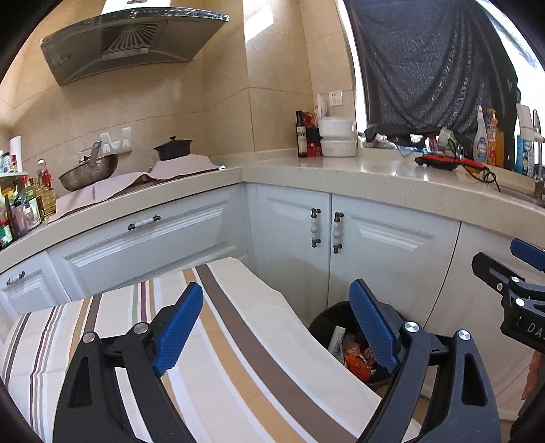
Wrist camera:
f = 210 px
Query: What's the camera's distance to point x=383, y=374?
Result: Close to 37.6 centimeters.
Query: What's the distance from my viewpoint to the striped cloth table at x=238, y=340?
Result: Estimated at 26.5 centimeters.
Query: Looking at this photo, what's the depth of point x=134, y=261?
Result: It's roughly 59.3 centimeters from the lens.
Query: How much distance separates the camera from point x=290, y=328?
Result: Roughly 28.2 centimeters from the viewpoint.
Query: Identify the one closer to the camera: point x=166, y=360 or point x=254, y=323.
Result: The closer one is point x=166, y=360.
